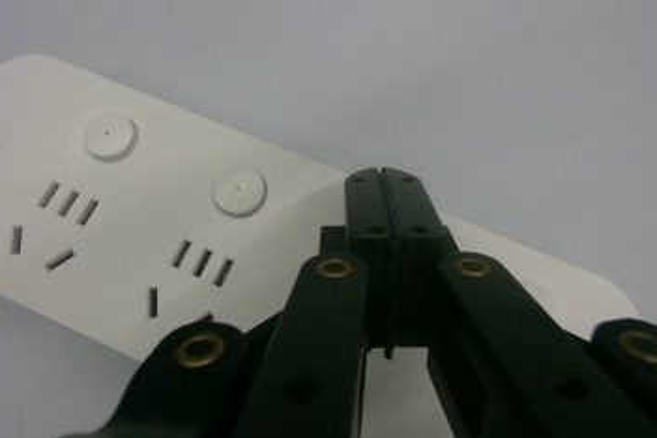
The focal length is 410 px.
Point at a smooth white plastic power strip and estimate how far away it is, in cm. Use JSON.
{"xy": [139, 219], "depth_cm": 11.3}
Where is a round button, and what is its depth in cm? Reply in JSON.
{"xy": [111, 131], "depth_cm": 11.9}
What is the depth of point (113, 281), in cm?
10.7
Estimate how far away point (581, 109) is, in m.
0.164
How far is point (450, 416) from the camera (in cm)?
7.4
